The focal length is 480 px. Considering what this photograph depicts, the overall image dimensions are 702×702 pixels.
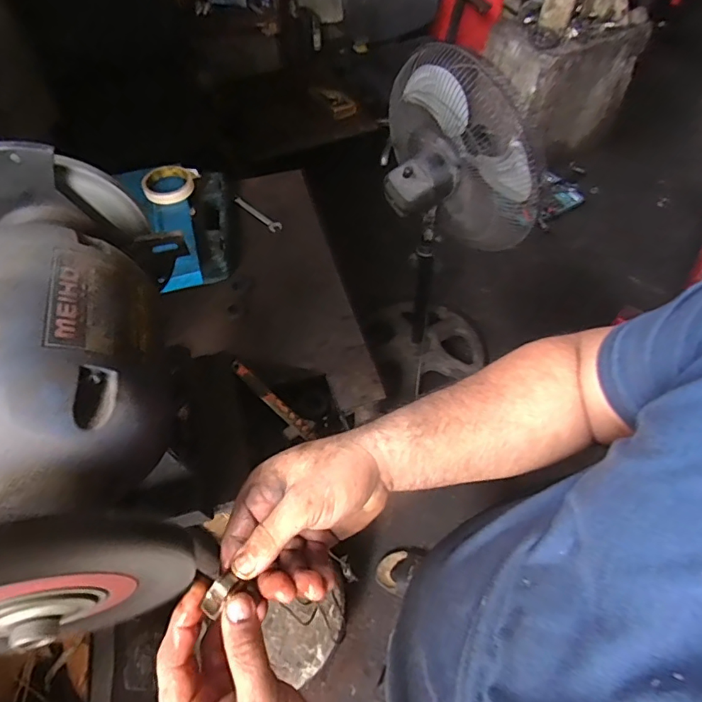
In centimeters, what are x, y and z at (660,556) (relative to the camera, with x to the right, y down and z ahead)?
(14.4, 9.6, 22.2)

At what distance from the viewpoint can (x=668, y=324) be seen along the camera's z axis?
304 mm

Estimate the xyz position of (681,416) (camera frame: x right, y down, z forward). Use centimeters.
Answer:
(16.8, 3.3, 24.3)

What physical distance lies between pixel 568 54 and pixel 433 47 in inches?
52.37

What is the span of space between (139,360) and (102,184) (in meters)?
0.162

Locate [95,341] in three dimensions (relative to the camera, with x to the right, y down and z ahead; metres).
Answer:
(-0.142, -0.005, 0.265)

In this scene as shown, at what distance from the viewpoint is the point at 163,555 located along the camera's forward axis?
0.235 m

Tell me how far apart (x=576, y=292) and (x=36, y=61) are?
2.541m

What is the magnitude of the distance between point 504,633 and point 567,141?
2.533 metres

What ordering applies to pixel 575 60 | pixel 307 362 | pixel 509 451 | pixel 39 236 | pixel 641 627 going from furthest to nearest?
pixel 575 60, pixel 307 362, pixel 509 451, pixel 39 236, pixel 641 627

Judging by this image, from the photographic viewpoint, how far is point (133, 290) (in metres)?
0.317

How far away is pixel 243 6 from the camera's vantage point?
233.3cm

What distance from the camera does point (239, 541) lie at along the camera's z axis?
32.0 cm

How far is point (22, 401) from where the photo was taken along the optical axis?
231mm

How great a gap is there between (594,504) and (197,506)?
0.925 feet

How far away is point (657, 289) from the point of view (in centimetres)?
199.8

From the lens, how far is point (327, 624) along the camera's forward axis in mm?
1140

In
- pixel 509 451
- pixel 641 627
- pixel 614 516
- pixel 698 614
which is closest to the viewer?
pixel 698 614

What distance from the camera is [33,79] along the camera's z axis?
2.054m

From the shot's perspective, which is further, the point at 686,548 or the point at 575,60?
the point at 575,60

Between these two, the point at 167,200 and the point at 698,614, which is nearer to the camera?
the point at 698,614

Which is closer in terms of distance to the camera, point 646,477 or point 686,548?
point 686,548

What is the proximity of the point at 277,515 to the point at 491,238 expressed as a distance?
107.3 cm
